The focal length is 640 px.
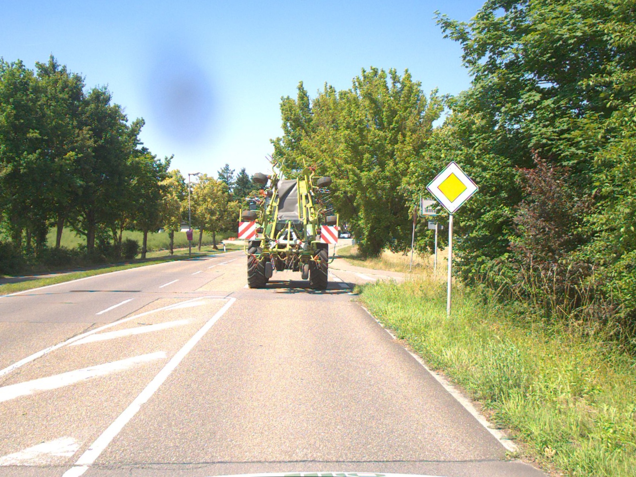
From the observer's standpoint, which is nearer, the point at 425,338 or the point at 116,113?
the point at 425,338

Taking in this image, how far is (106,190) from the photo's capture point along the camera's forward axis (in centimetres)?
3947

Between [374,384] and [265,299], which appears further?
[265,299]

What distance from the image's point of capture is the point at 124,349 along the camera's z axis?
8.43 m

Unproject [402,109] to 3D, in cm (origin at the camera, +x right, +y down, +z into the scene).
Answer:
(582, -850, 4462)

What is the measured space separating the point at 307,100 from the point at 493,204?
36867 mm

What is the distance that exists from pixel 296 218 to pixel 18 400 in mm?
10338

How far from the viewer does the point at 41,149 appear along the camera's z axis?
105 ft

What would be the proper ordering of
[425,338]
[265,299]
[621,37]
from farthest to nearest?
[265,299]
[425,338]
[621,37]

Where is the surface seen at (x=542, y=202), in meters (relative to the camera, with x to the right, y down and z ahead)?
(3.28, -0.50, 9.49)

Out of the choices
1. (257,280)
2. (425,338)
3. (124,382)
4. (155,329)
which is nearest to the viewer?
(124,382)

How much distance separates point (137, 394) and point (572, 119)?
7495 mm

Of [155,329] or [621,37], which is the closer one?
[621,37]

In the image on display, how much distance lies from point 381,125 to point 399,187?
843 centimetres

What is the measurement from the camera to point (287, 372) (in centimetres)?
716

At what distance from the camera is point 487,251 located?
12.5 meters

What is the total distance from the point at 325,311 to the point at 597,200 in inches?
232

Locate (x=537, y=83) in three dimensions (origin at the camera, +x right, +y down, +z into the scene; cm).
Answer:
(398, -268, 1173)

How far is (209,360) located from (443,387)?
285cm

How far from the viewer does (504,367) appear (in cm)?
580

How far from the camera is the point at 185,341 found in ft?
30.1

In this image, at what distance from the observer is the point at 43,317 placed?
1181 cm

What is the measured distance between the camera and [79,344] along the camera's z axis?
8824 millimetres
